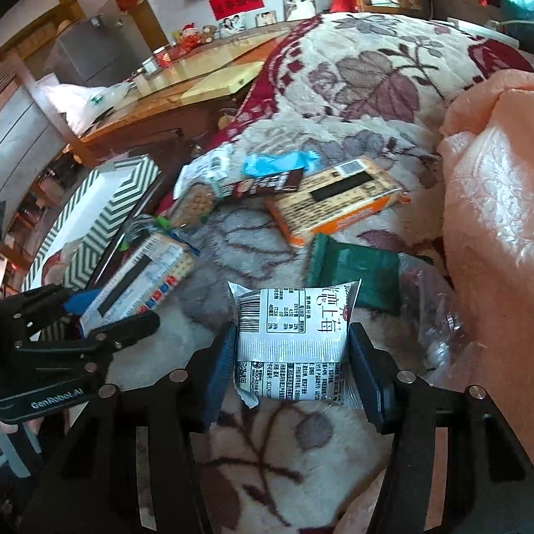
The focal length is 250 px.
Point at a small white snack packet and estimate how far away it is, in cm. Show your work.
Pixel: (294, 333)
Endpoints: (237, 345), (347, 342)
Apparent span = sqrt((347 - 237)^2 + (345 - 342)^2) = 110 px
Physical span: about 4.8 cm
Depth = focal length * physical span / apparent span = 250 * 4.8 / 110 = 10.9 cm
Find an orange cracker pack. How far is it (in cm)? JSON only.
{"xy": [335, 201], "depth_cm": 19.4}
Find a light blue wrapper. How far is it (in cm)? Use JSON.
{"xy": [282, 160], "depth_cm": 21.2}
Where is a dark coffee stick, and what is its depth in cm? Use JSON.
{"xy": [270, 185], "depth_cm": 19.6}
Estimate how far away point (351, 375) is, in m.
0.101
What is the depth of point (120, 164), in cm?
31.9
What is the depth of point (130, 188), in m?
0.267
